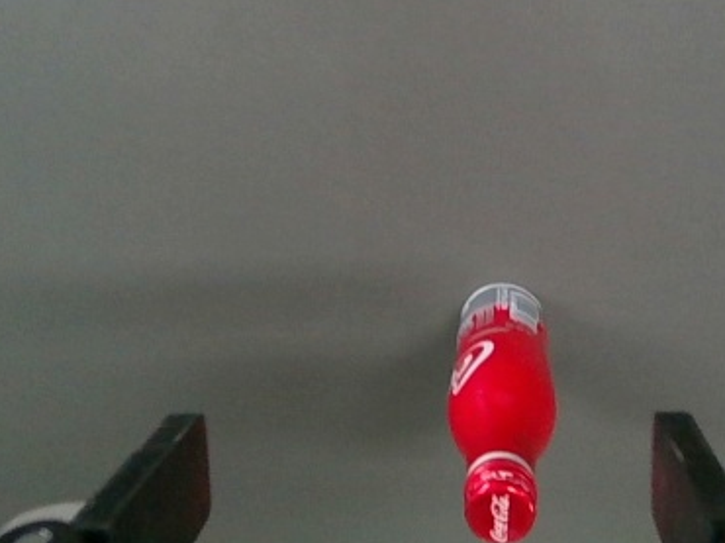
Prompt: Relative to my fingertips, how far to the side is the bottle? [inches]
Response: right by 0.9

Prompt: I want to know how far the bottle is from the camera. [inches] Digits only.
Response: 13.2

